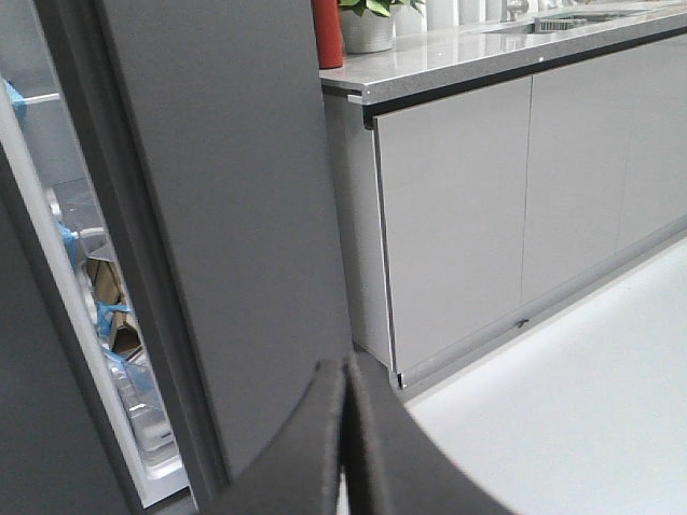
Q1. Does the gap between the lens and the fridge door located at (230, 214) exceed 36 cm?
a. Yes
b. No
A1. a. Yes

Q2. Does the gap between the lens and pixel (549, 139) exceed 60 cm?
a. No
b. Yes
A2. b. Yes

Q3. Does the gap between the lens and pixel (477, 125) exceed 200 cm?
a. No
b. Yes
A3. a. No

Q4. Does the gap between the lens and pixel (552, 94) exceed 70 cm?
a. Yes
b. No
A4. a. Yes

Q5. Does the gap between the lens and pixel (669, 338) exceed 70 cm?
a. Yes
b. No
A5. a. Yes

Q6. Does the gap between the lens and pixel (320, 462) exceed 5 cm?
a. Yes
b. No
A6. a. Yes

